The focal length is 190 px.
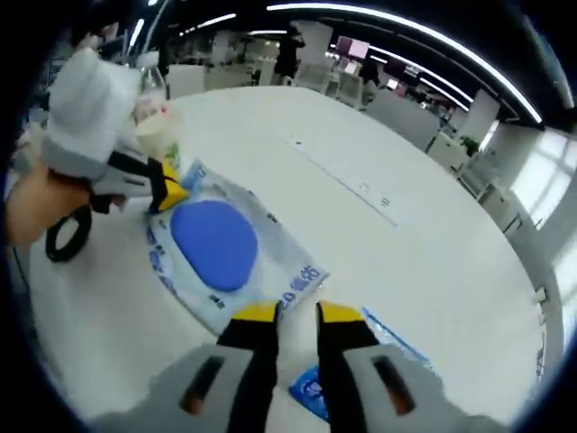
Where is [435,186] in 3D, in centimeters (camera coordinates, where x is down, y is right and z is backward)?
(-9.7, 40.2, -43.3)

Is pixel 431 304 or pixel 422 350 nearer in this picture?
pixel 422 350

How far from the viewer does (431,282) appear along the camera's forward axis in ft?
0.682

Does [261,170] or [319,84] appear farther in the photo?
[319,84]

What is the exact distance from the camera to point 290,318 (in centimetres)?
15.1

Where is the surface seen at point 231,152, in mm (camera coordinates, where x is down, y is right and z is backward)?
(-111, -109, -288)

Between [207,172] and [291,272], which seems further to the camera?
[207,172]

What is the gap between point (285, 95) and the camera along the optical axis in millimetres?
641

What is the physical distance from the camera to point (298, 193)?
258 millimetres

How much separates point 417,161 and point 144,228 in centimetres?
70.4

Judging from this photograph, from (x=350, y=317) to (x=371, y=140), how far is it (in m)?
0.538

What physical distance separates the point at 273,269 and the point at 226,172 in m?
0.162

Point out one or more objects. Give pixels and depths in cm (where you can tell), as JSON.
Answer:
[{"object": "white bench", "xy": [361, 135], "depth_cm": 49.7}, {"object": "small blue packet", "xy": [310, 393]}, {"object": "black cable", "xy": [62, 236]}]

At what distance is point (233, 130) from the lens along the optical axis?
34.5 centimetres

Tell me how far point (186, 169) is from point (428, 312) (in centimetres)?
39.1

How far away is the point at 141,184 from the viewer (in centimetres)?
12.7

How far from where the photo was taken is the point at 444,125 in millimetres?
2907

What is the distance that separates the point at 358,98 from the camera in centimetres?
199.4
